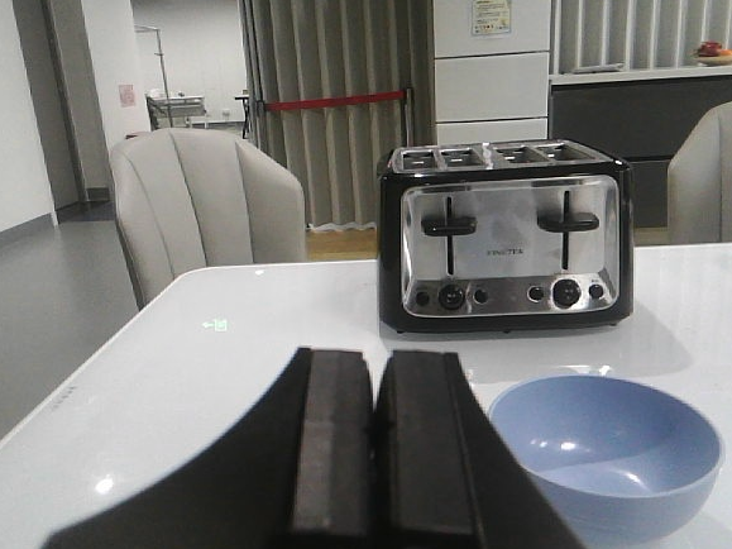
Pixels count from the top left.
Question: What's the length of the vector from point (377, 362) to point (185, 256)? [mm]
Answer: 1019 mm

Question: Which of point (185, 256) and point (268, 270) is at the front, depth-wise?
Answer: Point (268, 270)

Question: How much distance separates the camera from point (147, 366)? [mm]
Answer: 629 mm

Question: quick check: point (622, 364) or point (283, 218) closer to cam?
Answer: Point (622, 364)

Question: How far from the camera would you say point (377, 362) is? [mm]
Answer: 603 mm

Question: What is the true 3D distance from point (622, 364) to point (268, 270)? [mm]
Answer: 516 mm

